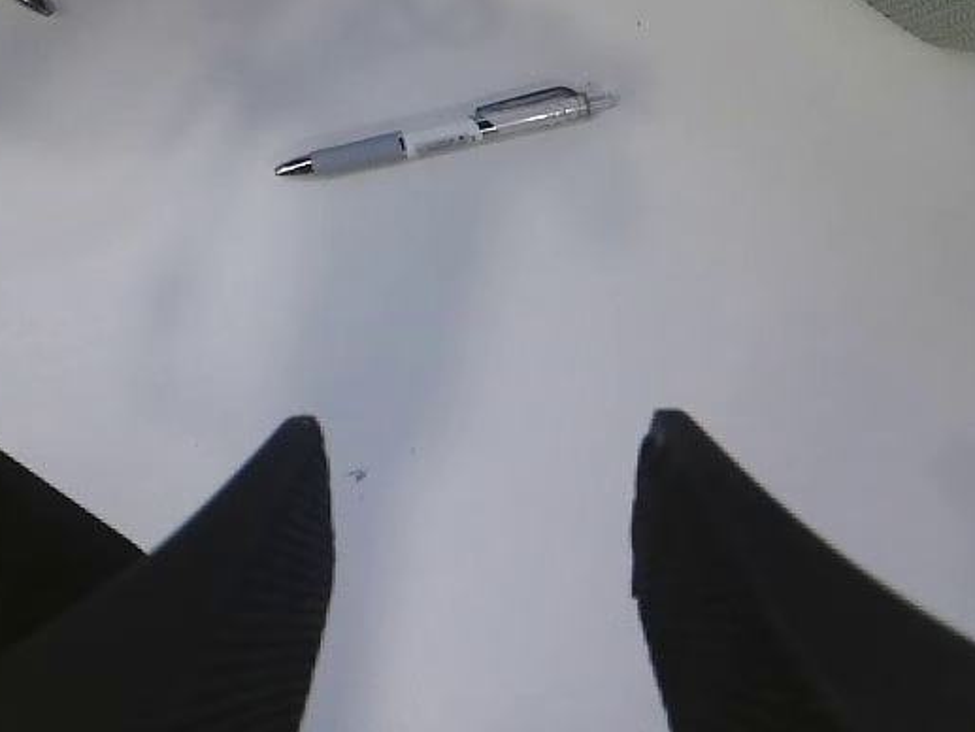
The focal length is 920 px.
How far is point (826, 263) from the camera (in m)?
0.41
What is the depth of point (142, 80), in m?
0.40
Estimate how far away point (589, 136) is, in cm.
41.0
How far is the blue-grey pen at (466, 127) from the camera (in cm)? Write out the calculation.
Actual span ≈ 15.0 cm
Opposite edges: (275, 172), (610, 94)
Apparent span = √((610 - 275)² + (172 - 94)²) = 344 px
Depth = focal length · actual span / apparent span = 920 · 15.0 / 344 = 40.1 cm
